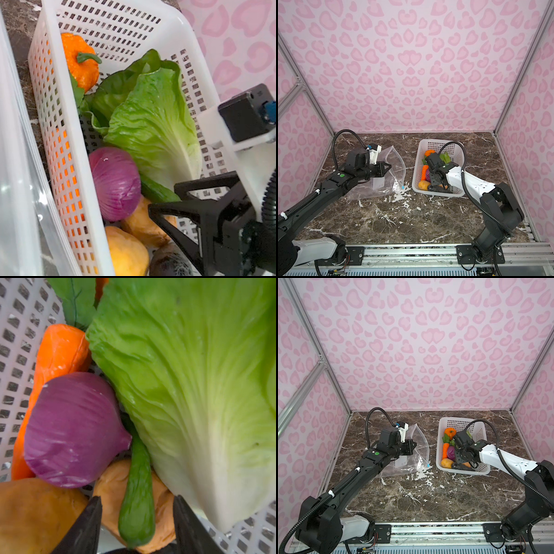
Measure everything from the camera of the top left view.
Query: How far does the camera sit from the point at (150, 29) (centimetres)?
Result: 45.3 cm
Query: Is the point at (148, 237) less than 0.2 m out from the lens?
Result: no
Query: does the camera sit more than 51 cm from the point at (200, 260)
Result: no
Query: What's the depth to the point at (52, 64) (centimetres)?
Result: 28.2 cm
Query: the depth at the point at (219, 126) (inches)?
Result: 10.1 in
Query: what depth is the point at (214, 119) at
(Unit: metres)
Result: 0.260 m
